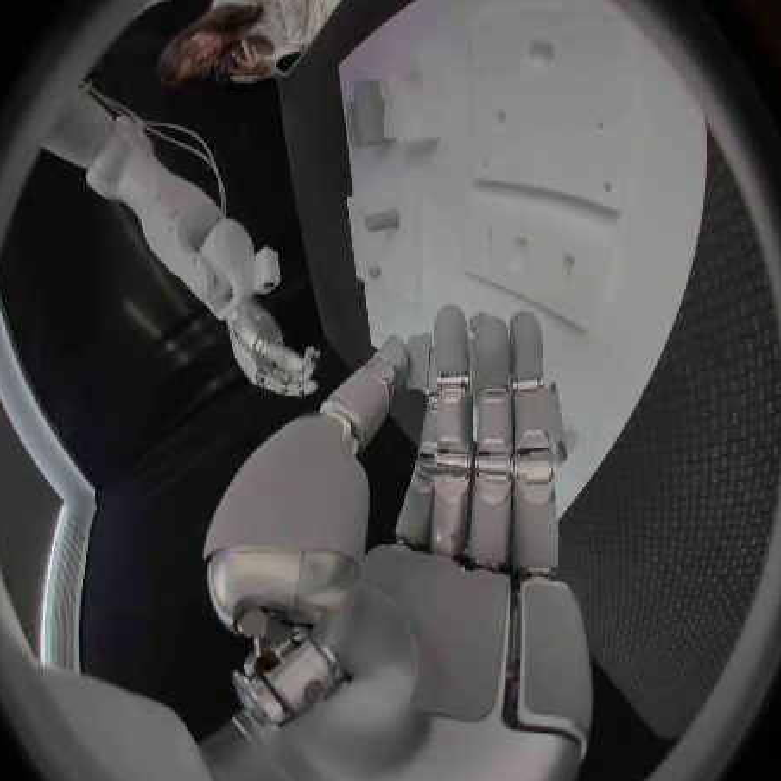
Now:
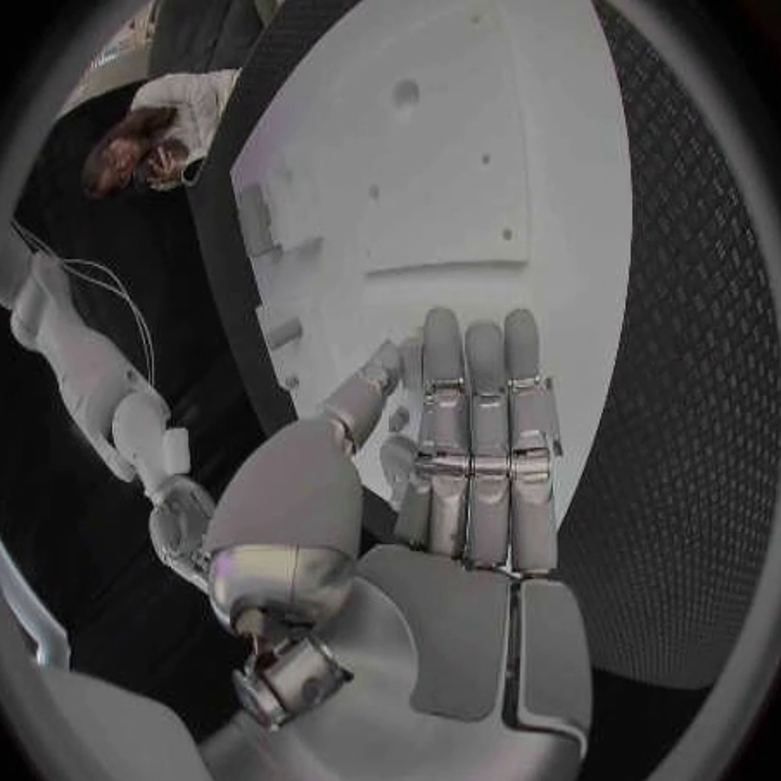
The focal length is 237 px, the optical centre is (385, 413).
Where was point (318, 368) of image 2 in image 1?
[408, 260]
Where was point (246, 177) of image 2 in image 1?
[360, 72]
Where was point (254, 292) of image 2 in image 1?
[348, 183]
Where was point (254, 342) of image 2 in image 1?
[340, 230]
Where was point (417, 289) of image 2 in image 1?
[523, 208]
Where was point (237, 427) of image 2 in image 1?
[292, 321]
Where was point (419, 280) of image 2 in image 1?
[526, 201]
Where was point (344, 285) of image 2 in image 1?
[453, 188]
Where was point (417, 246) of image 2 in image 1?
[531, 171]
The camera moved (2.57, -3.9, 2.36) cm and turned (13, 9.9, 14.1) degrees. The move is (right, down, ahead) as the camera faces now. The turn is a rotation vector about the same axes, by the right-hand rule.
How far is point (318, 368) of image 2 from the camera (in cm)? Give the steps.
In image 1: (408, 260)
Lens distortion: too large to triangulate
Estimated depth ~ 24.9 cm
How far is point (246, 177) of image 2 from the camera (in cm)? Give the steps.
In image 1: (360, 72)
Lens distortion: too large to triangulate
Estimated depth ~ 19.3 cm
